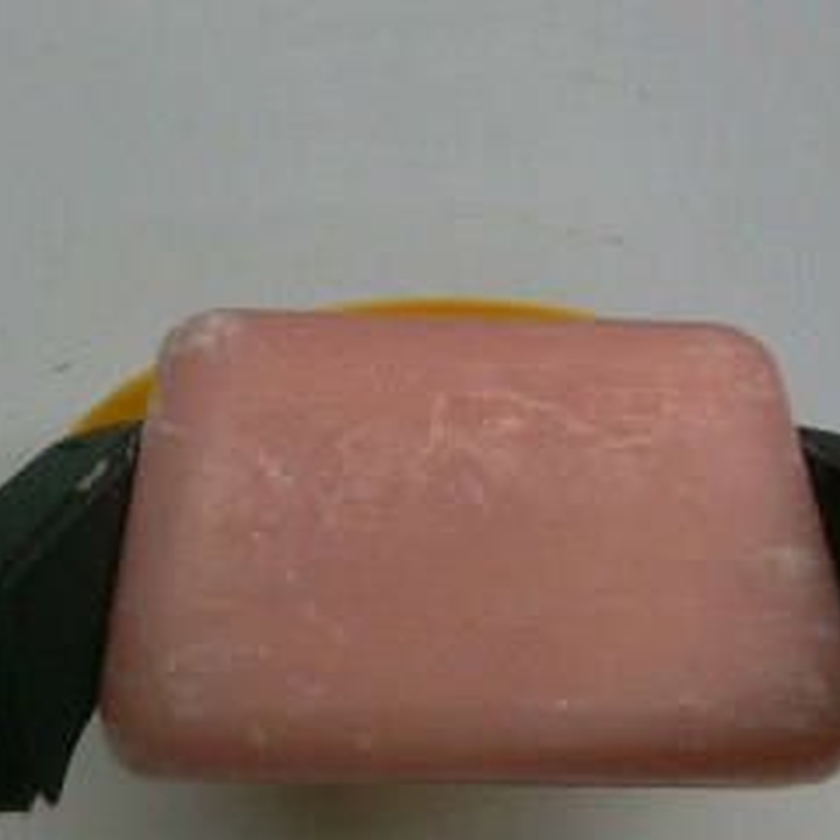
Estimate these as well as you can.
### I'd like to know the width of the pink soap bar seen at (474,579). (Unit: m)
0.05 m, roughly.

